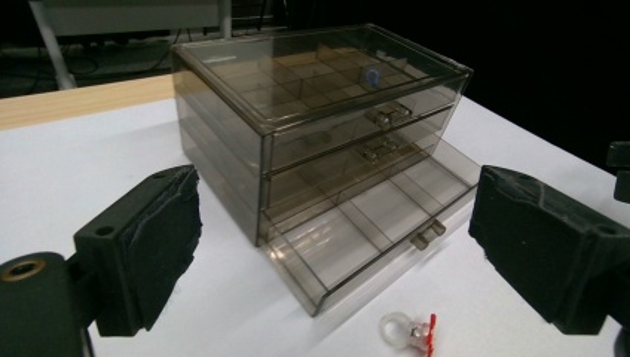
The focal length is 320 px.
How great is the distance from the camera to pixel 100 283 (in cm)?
6.3

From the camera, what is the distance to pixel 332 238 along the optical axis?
0.258 m

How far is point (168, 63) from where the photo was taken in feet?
5.925

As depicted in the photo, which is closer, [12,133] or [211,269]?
[211,269]

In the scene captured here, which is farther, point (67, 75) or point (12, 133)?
point (67, 75)

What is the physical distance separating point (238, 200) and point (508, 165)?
324 mm

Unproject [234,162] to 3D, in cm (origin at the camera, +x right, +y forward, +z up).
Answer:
(-5.5, 21.7, 1.1)

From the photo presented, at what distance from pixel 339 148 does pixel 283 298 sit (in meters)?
0.111

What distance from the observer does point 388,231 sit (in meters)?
0.273

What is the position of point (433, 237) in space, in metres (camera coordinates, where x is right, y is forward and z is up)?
(0.095, 0.259, -0.047)

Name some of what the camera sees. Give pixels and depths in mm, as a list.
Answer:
- box (320, 112): 201 mm

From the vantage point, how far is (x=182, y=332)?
19.2cm

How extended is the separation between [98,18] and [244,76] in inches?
60.43

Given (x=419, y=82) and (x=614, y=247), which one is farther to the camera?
(x=419, y=82)

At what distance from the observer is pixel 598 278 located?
0.064 metres

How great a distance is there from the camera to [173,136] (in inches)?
12.77

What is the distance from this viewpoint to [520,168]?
38.1 cm

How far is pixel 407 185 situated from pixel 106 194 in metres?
0.269
